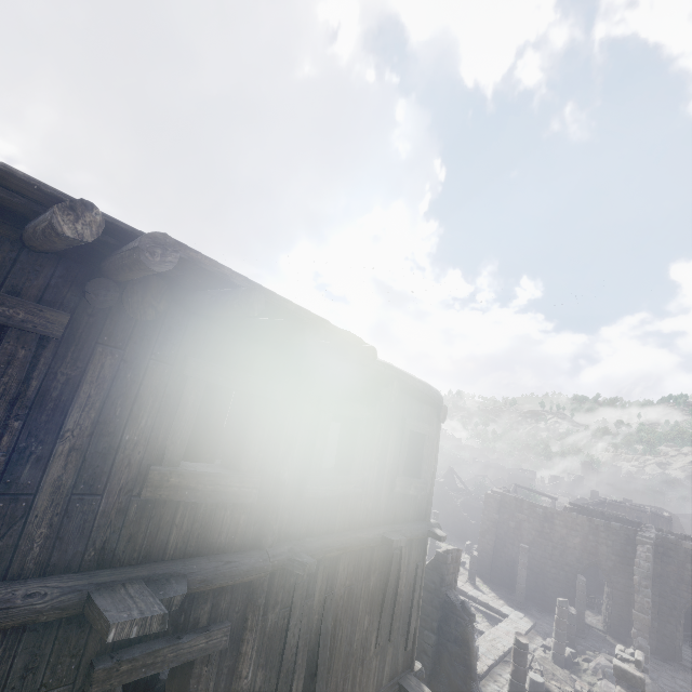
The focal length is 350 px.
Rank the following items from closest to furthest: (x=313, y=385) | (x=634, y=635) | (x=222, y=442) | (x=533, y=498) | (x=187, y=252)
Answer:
1. (x=187, y=252)
2. (x=313, y=385)
3. (x=222, y=442)
4. (x=634, y=635)
5. (x=533, y=498)

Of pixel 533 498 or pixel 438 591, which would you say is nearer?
pixel 438 591

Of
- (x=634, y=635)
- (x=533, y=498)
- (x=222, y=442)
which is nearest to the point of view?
(x=222, y=442)

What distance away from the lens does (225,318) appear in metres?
3.98

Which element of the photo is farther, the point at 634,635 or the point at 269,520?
the point at 634,635

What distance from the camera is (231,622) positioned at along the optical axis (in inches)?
157

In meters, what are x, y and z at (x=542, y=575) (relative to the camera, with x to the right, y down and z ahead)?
(14.76, 17.29, 26.03)

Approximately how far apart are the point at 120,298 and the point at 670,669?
3267 centimetres

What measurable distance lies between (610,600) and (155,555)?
3175 cm

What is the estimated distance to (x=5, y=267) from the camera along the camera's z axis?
8.63 ft

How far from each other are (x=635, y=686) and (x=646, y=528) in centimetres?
2012

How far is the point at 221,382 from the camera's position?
387cm

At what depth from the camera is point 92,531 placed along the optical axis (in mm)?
2996

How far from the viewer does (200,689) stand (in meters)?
3.64

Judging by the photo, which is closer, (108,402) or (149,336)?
(108,402)

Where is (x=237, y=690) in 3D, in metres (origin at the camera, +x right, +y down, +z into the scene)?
(-1.24, 3.93, 3.95)

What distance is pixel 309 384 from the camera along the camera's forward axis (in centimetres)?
503

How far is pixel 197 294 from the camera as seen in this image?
335cm

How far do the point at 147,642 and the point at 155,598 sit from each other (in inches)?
31.7

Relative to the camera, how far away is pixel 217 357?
3.98m

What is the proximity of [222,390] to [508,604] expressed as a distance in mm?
28180

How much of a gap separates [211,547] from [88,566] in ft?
3.92

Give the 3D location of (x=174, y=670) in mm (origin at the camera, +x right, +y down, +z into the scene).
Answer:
(-1856, 3520, 3748)
